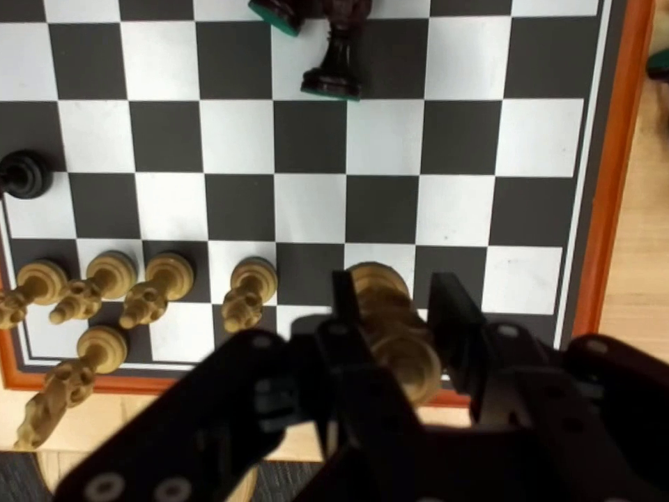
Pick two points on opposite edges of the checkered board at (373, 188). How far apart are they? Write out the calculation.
Real size ≈ 30.4 cm
Edges: (51, 188), (594, 188)
Size in pixels = 594 - 51 = 543 px
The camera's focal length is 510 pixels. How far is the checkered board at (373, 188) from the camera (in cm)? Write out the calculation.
Distance from the camera = focal length × real size / size in pixels = 510 × 30.4 / 543 = 28.6 cm
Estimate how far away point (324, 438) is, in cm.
11.4
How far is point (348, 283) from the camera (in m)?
0.16
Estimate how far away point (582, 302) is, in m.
0.29
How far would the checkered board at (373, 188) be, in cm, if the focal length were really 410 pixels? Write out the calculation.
Distance from the camera = focal length × real size / size in pixels = 410 × 30.4 / 543 = 23.0 cm
